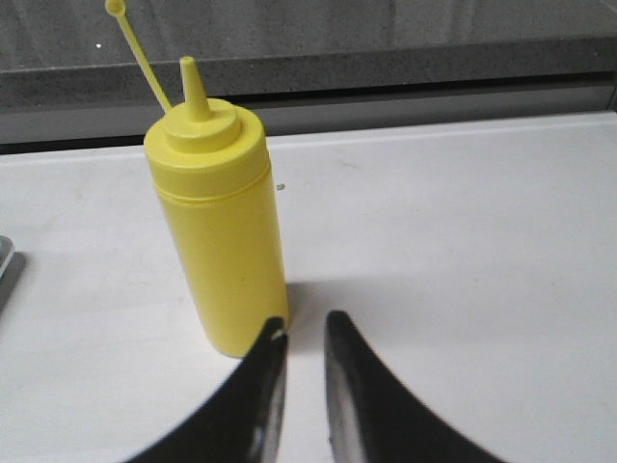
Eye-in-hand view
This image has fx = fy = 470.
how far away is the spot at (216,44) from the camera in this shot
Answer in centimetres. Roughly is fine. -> 50 centimetres.
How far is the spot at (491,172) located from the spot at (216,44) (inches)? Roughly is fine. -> 12 inches.
